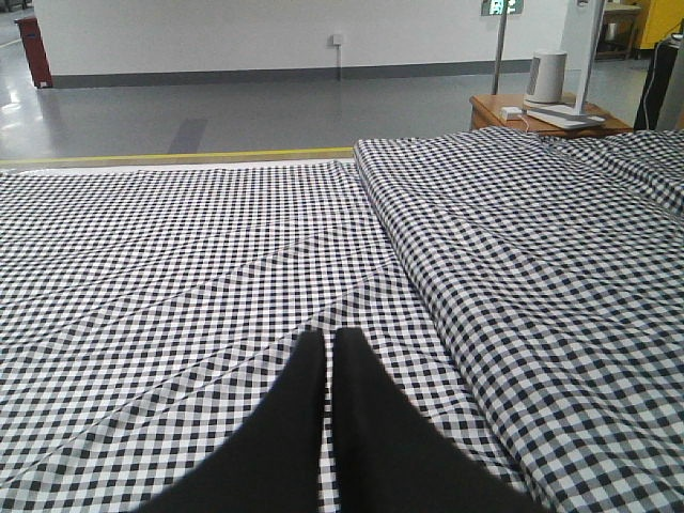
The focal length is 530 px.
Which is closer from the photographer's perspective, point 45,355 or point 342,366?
point 342,366

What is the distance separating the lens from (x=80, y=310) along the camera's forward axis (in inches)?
35.25

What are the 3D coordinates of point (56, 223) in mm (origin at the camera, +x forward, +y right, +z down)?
(1196, -615, -20)

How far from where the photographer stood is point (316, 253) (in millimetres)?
1041

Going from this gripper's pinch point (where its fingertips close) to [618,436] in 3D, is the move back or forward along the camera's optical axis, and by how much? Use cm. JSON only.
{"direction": "forward", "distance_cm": 41.3}

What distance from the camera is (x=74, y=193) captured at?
4.388 feet

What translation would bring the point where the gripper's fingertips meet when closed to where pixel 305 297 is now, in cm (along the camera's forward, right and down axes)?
(79.1, -4.3, 8.2)

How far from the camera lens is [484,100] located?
205.2cm

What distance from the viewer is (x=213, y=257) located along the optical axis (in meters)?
1.041

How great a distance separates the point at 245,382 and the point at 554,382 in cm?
39.4

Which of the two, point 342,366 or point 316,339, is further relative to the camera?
point 316,339

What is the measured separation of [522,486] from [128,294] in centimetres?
68.8

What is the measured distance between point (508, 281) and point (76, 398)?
0.633 m

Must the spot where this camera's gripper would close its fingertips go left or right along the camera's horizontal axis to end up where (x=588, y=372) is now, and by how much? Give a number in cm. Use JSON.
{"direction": "right", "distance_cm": 29.8}

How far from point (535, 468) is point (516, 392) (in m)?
0.091

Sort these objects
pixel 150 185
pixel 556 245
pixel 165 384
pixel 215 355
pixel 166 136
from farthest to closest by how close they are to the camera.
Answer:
pixel 166 136
pixel 150 185
pixel 556 245
pixel 215 355
pixel 165 384

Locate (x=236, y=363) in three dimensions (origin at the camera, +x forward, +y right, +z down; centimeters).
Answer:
(76.4, -13.5, 18.9)

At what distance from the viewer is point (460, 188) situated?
44.32 inches

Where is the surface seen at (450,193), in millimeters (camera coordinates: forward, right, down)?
(1108, 252, -82)

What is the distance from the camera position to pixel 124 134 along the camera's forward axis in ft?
11.751

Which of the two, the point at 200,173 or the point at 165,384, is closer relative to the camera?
the point at 165,384

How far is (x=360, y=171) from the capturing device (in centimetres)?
133.6

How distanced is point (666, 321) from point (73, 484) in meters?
0.738

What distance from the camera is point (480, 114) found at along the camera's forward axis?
2.030 meters

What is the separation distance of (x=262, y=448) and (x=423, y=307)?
821 mm

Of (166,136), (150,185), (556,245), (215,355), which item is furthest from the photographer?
(166,136)

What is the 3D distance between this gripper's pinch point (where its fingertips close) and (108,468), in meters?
0.605
